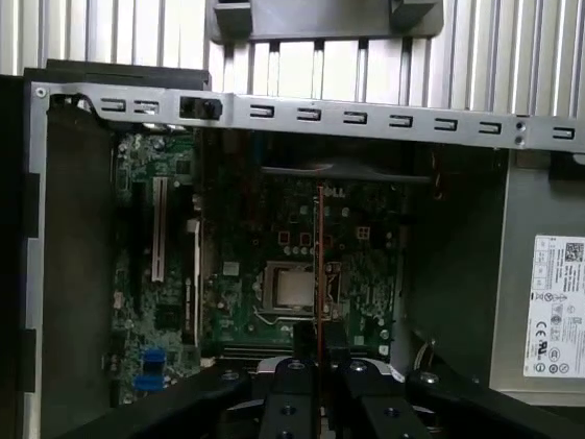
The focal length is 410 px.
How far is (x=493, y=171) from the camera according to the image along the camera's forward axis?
23.1cm

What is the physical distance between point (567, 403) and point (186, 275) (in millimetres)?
241

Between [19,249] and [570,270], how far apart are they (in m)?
0.284

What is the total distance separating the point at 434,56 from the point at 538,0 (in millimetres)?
108

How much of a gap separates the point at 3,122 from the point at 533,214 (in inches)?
10.56

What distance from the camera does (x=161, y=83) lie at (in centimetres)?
21.2

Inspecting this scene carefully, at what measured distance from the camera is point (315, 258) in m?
0.354

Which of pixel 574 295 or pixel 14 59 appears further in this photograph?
pixel 14 59

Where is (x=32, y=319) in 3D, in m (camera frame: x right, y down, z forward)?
(-0.128, 0.049, 0.200)

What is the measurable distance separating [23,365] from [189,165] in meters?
0.194

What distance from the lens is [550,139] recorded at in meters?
0.202

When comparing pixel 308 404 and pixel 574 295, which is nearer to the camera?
pixel 308 404

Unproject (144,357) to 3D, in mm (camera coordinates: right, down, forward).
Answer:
(-127, 118, 352)

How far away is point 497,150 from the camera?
227mm

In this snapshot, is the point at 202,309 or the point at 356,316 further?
the point at 356,316

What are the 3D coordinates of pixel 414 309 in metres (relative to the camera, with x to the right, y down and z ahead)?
(0.101, 0.074, 0.344)

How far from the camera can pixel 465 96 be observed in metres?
0.368

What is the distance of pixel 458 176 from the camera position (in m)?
0.274

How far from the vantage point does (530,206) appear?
0.220 metres

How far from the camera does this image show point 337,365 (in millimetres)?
127

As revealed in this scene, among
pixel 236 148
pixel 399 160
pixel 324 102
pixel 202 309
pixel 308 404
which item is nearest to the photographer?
pixel 308 404

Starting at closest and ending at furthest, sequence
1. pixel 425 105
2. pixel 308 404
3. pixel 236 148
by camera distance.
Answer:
1. pixel 308 404
2. pixel 236 148
3. pixel 425 105

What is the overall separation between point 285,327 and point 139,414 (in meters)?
0.281
